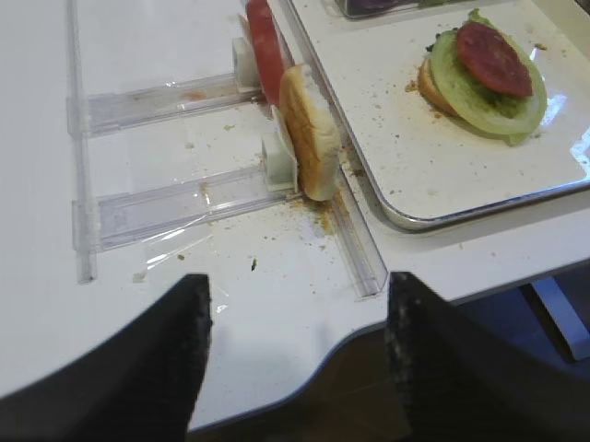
pixel [123, 114] camera distance - 0.36 m.
camera-to-pixel [307, 110] distance - 0.26 m.
pixel [139, 251] observed depth - 0.30 m.
camera range to pixel [68, 267] - 0.29 m.
